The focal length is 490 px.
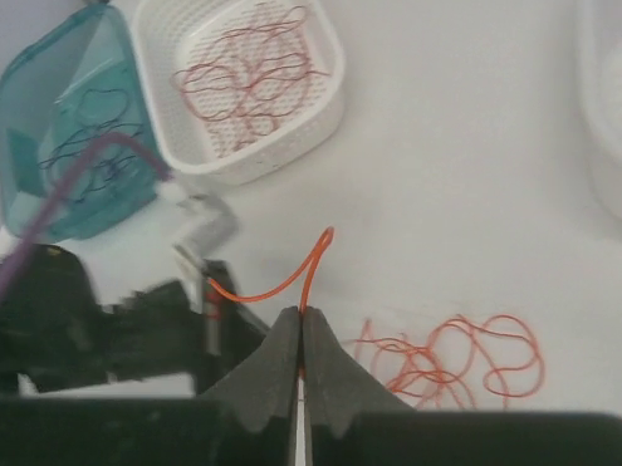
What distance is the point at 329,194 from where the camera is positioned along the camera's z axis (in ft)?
1.915

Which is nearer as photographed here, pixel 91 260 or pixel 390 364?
pixel 390 364

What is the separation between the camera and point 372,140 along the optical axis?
1.947 ft

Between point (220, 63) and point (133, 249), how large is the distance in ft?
0.975

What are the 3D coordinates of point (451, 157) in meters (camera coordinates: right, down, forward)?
(0.155, -0.082, 0.548)

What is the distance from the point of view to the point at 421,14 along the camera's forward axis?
640 millimetres

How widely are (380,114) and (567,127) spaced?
0.204 meters

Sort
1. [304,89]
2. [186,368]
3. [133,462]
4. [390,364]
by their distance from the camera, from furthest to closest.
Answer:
[304,89] → [390,364] → [186,368] → [133,462]

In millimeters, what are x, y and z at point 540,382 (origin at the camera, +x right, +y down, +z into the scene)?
(205, 133, 430)

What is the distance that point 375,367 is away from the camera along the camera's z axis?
0.486 meters

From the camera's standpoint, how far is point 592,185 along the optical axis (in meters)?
0.483

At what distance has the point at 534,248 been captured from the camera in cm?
47.9

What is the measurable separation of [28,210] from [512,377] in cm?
65.4

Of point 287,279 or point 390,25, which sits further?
point 390,25

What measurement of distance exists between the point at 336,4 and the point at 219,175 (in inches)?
12.15

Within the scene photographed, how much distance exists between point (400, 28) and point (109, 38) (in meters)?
0.455

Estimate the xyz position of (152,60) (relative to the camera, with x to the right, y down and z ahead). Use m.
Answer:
(-0.219, -0.237, 0.687)

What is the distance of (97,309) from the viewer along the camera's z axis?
28.8 centimetres

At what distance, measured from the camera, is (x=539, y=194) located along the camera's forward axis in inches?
19.63

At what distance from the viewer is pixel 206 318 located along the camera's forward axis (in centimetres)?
32.7

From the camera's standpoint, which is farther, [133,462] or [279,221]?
[279,221]

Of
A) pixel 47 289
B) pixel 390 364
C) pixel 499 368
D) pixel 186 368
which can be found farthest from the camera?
pixel 390 364

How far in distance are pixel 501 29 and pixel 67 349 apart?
0.569 meters
